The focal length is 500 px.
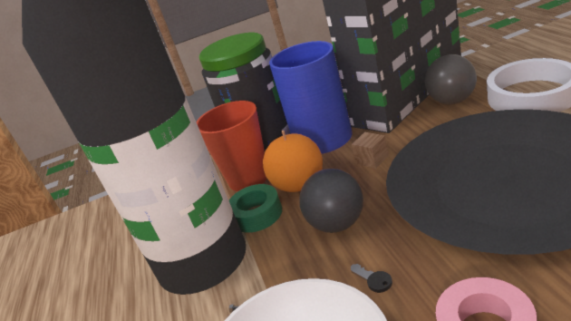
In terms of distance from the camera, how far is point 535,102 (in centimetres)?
50.4

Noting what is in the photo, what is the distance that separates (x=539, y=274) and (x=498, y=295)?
0.164ft

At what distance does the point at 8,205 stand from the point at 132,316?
1271 millimetres

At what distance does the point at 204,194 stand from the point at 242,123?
118 millimetres

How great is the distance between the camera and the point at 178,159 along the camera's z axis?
1.226ft

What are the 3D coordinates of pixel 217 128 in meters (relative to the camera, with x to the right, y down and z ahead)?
(-0.076, -0.036, 0.552)

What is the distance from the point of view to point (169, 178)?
37.3cm

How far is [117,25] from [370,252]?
0.851 feet

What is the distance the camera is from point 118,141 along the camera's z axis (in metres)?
0.35

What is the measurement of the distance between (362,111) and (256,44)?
142 mm

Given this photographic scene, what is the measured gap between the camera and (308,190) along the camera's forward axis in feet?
1.39

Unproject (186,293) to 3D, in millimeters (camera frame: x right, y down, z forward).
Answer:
(-86, 116, 430)

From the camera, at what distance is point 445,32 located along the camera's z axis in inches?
24.09

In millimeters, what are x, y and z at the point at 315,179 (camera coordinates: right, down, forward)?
(26, 16, 425)

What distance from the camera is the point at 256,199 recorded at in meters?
0.51

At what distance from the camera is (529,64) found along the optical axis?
0.57 metres

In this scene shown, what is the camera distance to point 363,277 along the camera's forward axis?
1.273 feet
